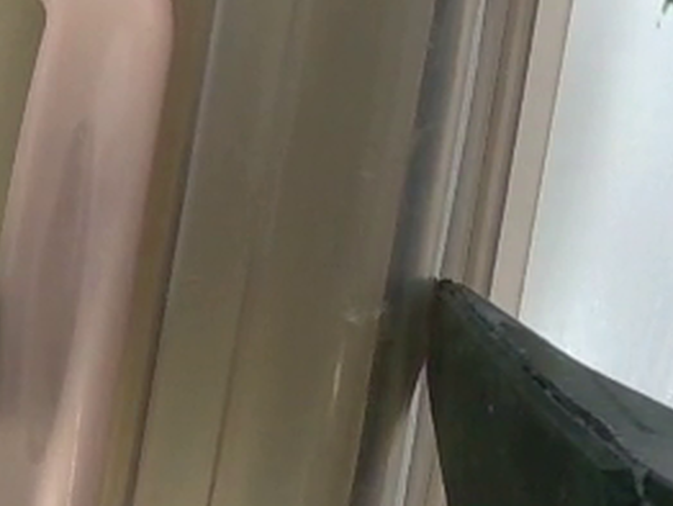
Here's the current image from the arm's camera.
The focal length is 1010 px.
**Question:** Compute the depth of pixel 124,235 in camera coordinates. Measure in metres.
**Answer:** Somewhere near 0.129 metres.

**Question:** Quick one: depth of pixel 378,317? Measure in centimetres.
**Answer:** The camera is 13.7 centimetres from pixel 378,317.

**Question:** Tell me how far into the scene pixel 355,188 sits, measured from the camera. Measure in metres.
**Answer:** Approximately 0.134 metres.

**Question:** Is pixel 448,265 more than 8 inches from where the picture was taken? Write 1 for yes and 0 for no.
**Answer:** 0

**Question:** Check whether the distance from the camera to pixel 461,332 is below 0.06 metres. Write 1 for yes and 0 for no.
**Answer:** 0

